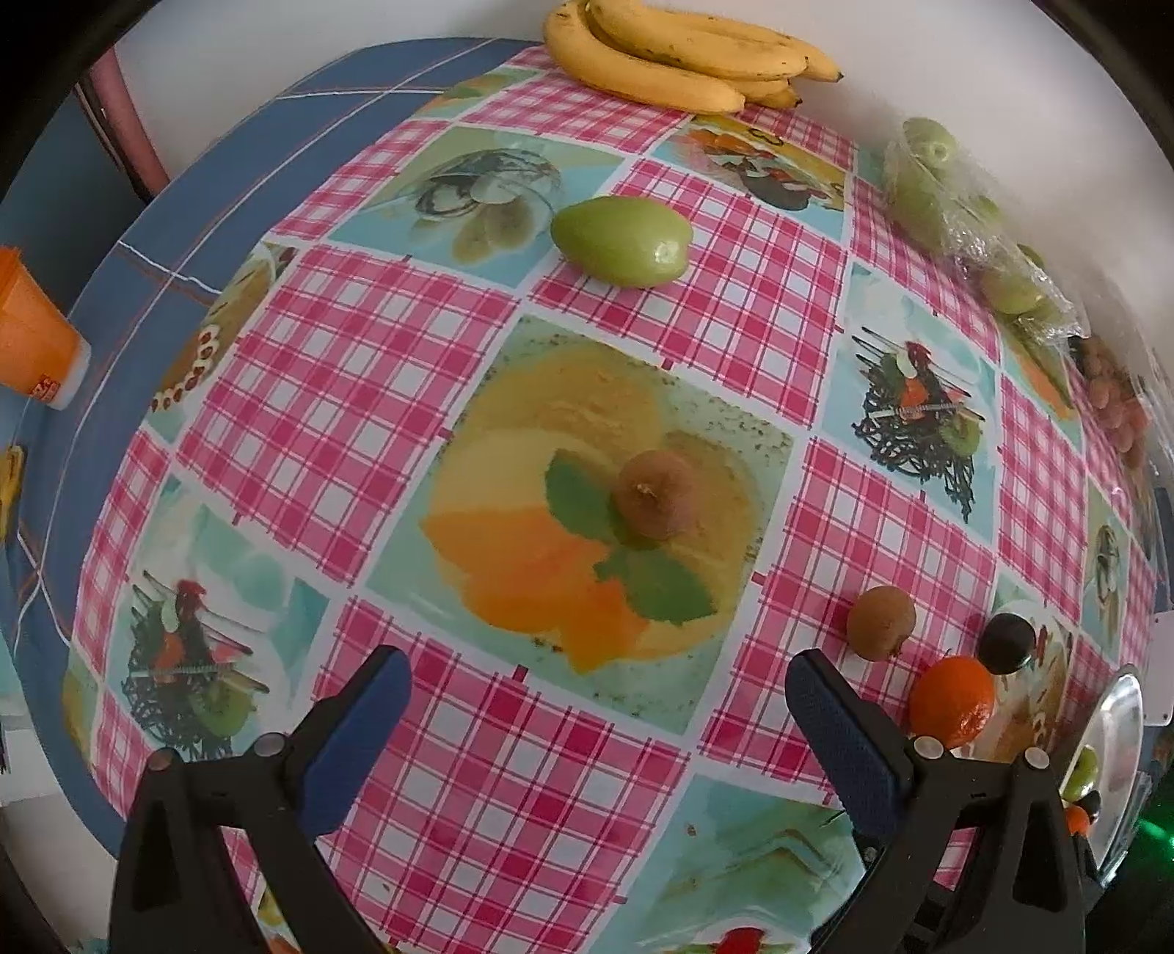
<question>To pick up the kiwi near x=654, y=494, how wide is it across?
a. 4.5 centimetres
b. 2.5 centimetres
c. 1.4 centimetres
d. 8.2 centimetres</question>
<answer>b. 2.5 centimetres</answer>
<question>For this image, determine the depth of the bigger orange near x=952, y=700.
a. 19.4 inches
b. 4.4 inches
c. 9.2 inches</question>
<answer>b. 4.4 inches</answer>
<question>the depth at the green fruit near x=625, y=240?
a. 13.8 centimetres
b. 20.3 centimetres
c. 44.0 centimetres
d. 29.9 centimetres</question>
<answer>a. 13.8 centimetres</answer>
